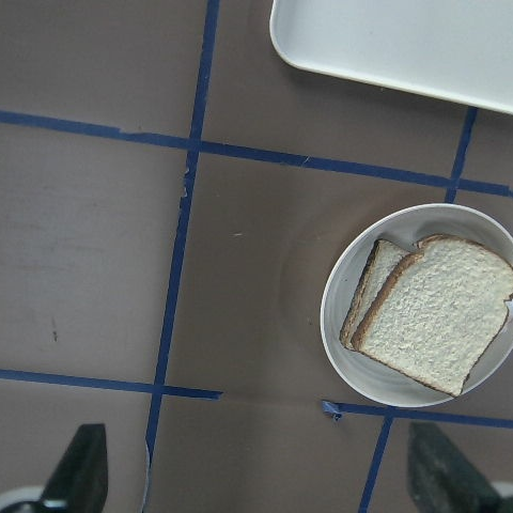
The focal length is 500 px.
Which way to the plate located at <405, 227> from the tool tip, left or right? right
Seen from my wrist camera, is the plate located at <405, 227> above or below my line, and how far in millimetres? Roughly is fine. 52 mm up
Tool tip moves 220 mm along its heading. Still short of the plate located at <405, 227> afterwards? yep
